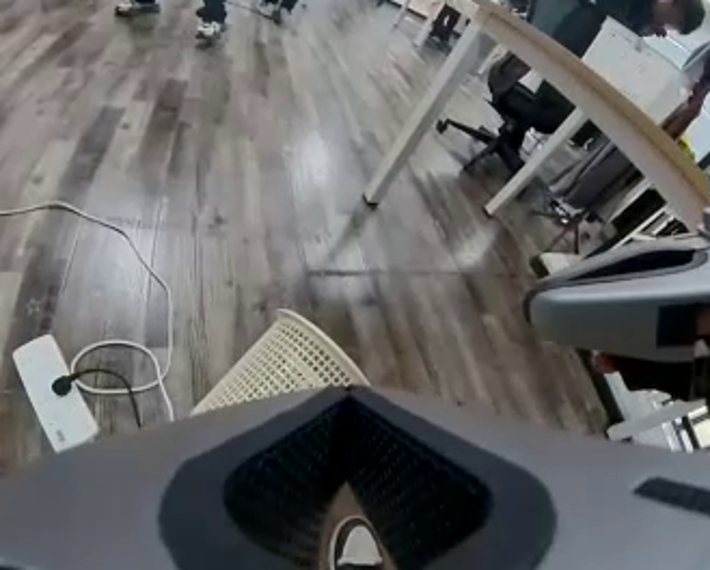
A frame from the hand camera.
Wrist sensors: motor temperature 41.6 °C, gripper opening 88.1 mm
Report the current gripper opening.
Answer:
88.1 mm
How much further from the camera does the spot at pixel (596, 417) appear to be than the wooden floor at pixel (89, 180)?
Answer:
15.3 in.
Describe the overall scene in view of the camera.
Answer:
The camera looks down at an indoor room, probably an office or workshop, with a grey-brown wood-look floor. A table with pale legs and a black wheeled chair are at the upper right, and people's feet are visible at the top left. Dark grey parts, probably of the gripper, fill the bottom edge.
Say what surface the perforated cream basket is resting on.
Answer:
The floor
